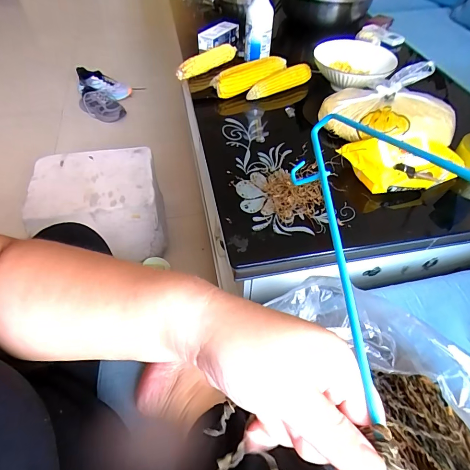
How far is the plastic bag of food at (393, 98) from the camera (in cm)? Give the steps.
Edges: (318, 112), (455, 118)
True size ≈ 27.5 cm
Apparent size = √((455 − 318)² + (118 − 112)²) = 137 px
Focal length ≈ 330 px
Distance = focal length × true size / apparent size = 330 × 27.5 / 137 = 66.2 cm
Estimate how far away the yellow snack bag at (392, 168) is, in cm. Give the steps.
Edges: (336, 150), (465, 166)
True size ≈ 23.1 cm
Apparent size = √((465 − 336)² + (166 − 150)²) = 130 px
Distance = focal length × true size / apparent size = 330 × 23.1 / 130 = 58.6 cm
